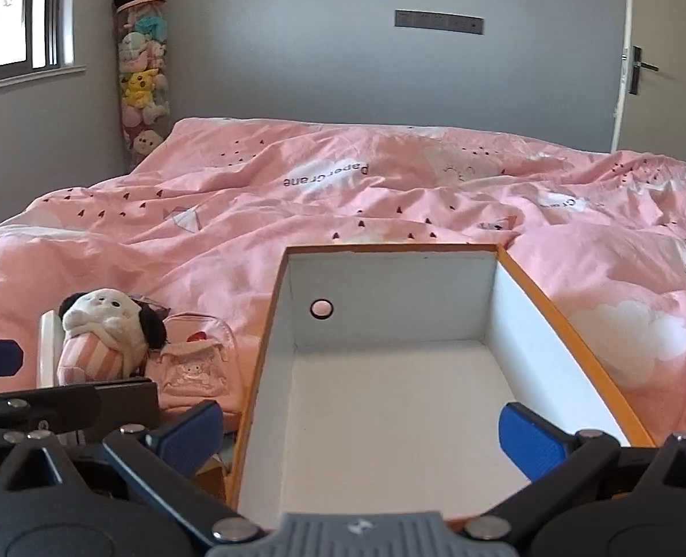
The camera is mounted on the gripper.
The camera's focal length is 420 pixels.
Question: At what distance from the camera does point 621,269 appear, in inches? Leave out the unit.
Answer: 17.8

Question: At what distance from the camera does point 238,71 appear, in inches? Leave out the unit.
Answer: 77.9

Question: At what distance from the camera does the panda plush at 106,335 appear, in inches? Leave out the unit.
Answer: 12.4

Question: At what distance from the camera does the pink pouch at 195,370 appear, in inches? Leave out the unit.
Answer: 14.0

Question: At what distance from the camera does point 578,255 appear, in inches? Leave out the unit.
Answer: 18.9

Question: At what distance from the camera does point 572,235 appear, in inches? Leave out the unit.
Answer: 20.6

